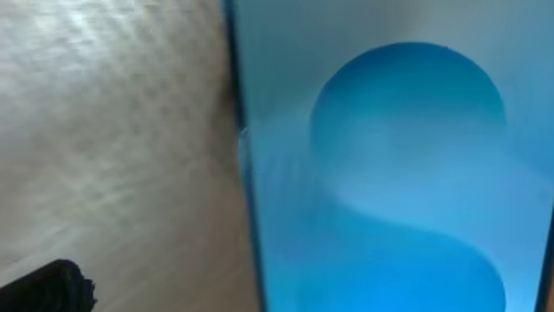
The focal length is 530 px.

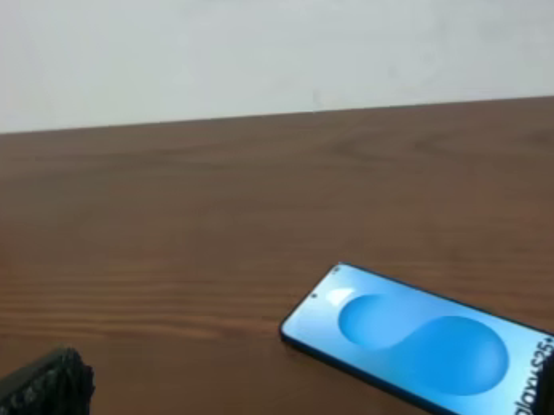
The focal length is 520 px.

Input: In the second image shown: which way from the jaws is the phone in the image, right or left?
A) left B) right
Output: B
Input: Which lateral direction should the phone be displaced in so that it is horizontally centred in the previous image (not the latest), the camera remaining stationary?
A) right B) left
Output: B
